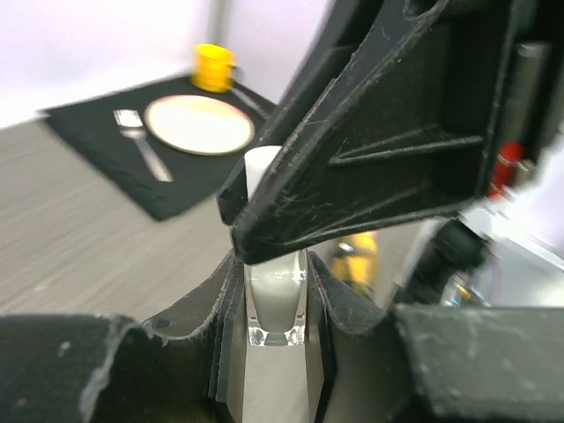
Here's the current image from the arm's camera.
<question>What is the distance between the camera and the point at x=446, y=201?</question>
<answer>It's 0.111 m away.</answer>
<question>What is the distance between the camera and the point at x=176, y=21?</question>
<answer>It's 0.832 m away.</answer>
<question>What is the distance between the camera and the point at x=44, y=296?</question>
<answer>It's 0.420 m away.</answer>
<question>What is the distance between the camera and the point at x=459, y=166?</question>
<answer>It's 0.106 m away.</answer>
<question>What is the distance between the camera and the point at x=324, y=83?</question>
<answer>It's 0.108 m away.</answer>
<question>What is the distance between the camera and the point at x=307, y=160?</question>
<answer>It's 0.091 m away.</answer>
